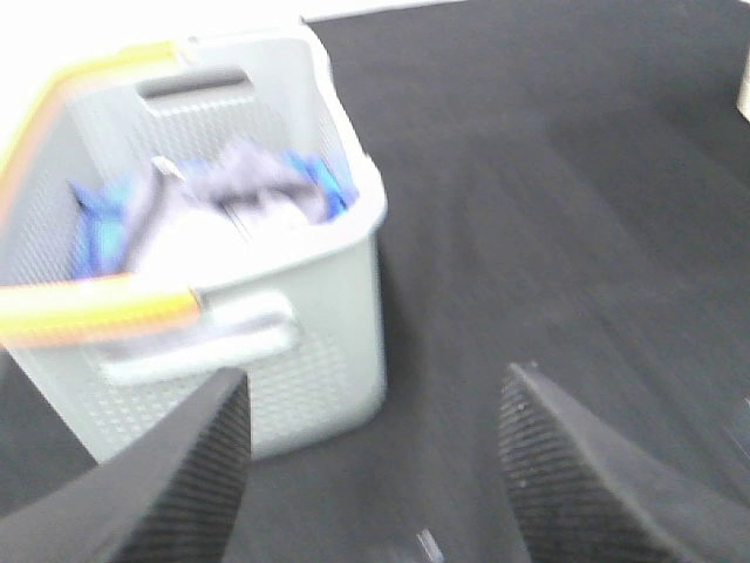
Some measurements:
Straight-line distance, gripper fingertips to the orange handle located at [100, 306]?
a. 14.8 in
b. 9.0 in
b
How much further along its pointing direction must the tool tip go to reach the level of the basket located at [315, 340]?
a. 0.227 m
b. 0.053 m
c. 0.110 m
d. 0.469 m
a
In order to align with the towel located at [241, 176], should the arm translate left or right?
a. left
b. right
a
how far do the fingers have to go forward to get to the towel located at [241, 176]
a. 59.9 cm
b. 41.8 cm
b
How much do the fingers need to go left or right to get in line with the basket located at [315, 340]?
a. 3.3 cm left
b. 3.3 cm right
a
